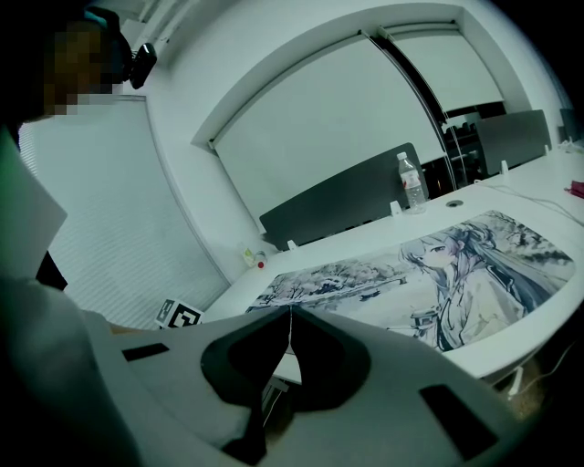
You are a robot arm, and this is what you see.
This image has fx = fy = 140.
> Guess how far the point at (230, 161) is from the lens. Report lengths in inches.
~34.8 in
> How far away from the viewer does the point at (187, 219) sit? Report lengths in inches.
~26.7 in
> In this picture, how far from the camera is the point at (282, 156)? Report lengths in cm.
~75.3 cm
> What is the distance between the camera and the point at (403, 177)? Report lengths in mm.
~389 mm
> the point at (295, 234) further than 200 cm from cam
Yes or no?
no
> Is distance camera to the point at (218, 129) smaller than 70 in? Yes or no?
yes
